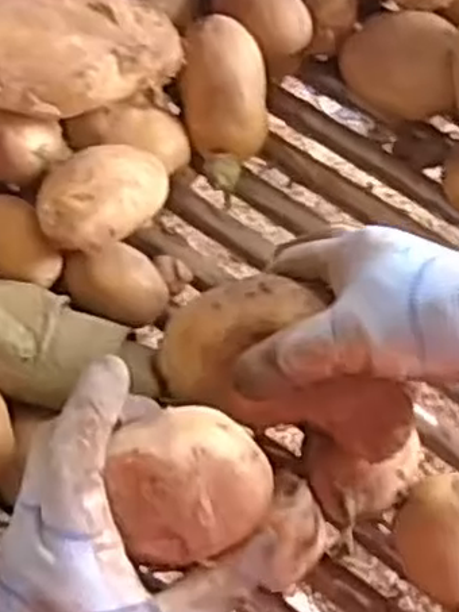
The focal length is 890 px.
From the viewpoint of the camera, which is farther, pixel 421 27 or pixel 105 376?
pixel 421 27

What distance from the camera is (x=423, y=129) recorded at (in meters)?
0.55

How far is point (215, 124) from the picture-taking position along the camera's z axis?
502 mm

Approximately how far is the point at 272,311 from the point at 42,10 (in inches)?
7.20

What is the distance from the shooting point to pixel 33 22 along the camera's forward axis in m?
0.42

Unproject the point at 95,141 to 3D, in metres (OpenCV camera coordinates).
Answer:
(-0.075, -0.092, 0.499)

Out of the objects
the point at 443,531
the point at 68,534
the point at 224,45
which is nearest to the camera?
the point at 68,534

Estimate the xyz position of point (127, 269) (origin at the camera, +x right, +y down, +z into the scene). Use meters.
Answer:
(-0.053, -0.019, 0.466)

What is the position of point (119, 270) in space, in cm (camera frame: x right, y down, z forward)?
(-5.7, -1.8, 46.5)

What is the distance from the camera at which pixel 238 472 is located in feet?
1.10

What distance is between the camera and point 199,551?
346mm

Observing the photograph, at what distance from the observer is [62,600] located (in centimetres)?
32.7

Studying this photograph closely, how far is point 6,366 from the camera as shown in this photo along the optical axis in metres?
0.42

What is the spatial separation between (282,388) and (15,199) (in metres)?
0.17

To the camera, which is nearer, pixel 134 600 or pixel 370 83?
pixel 134 600

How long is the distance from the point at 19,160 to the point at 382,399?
0.724 feet

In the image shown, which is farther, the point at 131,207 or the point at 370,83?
the point at 370,83

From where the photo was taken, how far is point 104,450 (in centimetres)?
33.6

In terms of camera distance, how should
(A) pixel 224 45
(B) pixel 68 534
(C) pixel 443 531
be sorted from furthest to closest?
(A) pixel 224 45, (C) pixel 443 531, (B) pixel 68 534

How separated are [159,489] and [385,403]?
11.2 cm

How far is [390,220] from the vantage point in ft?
1.72

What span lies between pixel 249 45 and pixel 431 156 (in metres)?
0.13

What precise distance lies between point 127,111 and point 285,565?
0.25 metres
